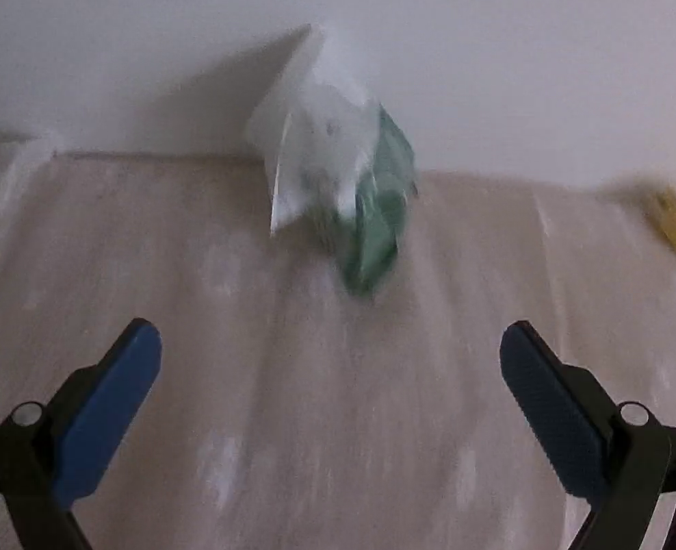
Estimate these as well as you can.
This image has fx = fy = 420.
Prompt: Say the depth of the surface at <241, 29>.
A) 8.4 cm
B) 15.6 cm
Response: B) 15.6 cm

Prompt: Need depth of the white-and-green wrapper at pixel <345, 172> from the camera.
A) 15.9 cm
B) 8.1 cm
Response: A) 15.9 cm

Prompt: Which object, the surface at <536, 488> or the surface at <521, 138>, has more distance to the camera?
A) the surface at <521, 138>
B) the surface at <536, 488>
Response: A) the surface at <521, 138>

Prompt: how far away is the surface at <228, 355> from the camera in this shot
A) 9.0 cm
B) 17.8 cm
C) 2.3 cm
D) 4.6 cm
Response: B) 17.8 cm

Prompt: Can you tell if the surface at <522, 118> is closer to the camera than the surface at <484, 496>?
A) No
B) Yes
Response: A) No

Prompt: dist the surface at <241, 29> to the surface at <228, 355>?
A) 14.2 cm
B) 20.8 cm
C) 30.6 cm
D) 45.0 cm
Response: A) 14.2 cm

